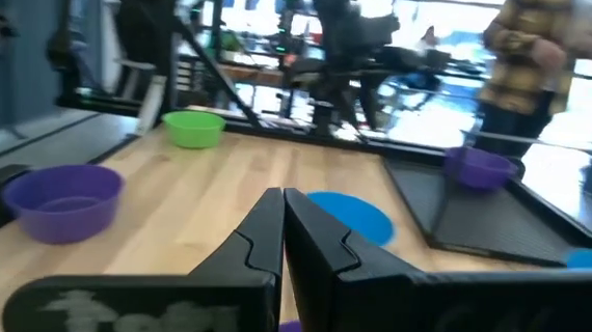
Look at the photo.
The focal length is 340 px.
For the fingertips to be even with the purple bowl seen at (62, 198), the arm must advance 28cm.
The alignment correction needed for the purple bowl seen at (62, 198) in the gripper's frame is 26cm to the left and 15cm down.
